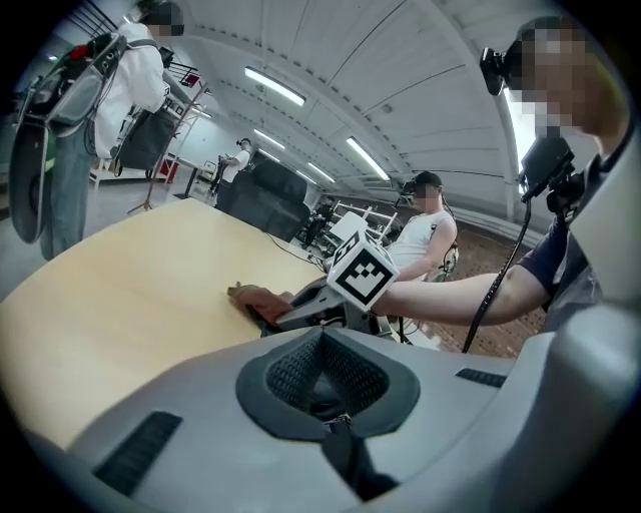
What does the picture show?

A fisheye view of people in a workshop-like room, with a gripper in the foreground and an arm reaching over a wooden table.

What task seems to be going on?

A person seems to be handling a dark brownish item at the table with a hand-held gripper.

Which is further into the scene, the spot at (254, 298) or the point at (351, 264)?

The more distant is the spot at (254, 298).

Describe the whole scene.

Several people are in a large indoor space with a pale curved ceiling and strip lights. One reaches over a light wooden table beside a white cube with a black-and-white marker, while another stands at the left wearing bulky gear on their back. Their faces are pixelated, and a brick wall is visible in the background.

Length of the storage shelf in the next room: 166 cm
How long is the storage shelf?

166 cm

